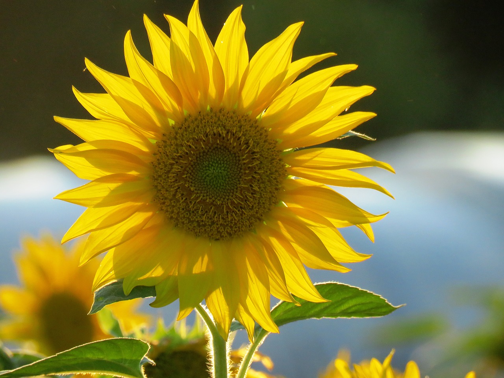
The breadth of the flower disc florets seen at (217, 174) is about 3.0 in.
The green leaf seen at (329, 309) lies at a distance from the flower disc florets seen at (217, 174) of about 4.1 in.
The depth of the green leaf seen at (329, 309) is 17.6 in.
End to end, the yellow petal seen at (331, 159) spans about 2.4 in.
